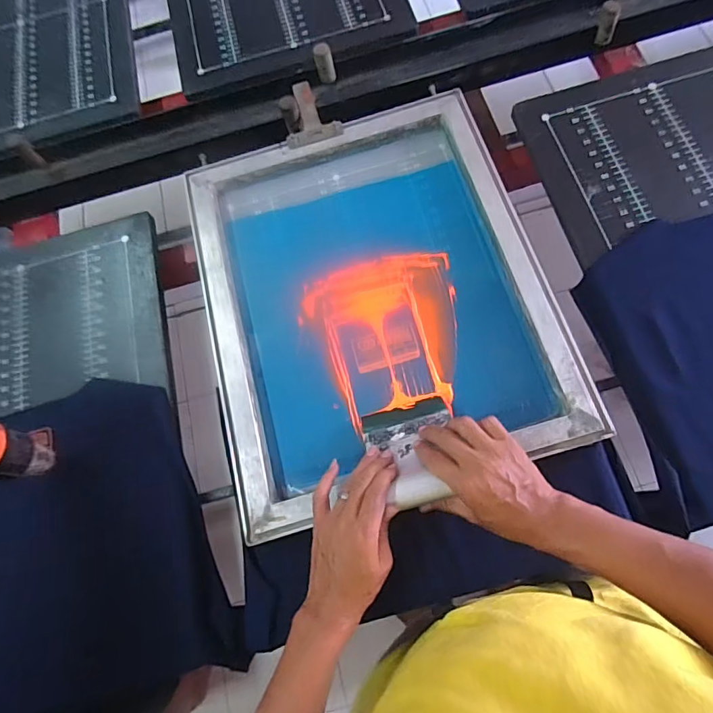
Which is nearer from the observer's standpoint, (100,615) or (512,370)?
(512,370)

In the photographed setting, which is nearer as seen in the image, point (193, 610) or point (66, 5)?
point (193, 610)

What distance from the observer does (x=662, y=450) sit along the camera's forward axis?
505mm

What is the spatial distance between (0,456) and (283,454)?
29.1 centimetres

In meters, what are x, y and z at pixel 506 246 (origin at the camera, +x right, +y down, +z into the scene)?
(0.189, -0.138, 0.571)

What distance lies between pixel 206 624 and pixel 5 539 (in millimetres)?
270

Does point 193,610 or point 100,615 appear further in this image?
point 100,615

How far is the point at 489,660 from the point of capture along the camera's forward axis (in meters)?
0.315

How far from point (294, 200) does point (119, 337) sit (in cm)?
30.7

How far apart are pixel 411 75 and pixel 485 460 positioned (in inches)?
23.18

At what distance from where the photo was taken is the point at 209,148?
70.6cm

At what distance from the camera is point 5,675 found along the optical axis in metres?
0.563

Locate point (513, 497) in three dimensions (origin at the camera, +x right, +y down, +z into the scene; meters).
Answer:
(0.145, 0.129, 0.423)

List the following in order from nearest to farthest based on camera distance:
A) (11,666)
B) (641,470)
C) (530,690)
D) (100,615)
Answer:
(530,690) → (641,470) → (11,666) → (100,615)

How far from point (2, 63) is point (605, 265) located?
106.3 cm

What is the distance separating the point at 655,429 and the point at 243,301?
20.86 inches

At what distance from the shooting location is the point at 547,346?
1.738 ft

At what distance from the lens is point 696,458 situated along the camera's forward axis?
1.629ft

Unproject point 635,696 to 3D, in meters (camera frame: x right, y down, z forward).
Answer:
(0.148, 0.179, 0.244)

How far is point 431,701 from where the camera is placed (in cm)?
31.1

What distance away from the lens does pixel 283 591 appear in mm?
520

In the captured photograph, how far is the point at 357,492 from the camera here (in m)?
0.461

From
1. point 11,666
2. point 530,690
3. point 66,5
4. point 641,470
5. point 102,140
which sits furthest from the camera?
point 66,5
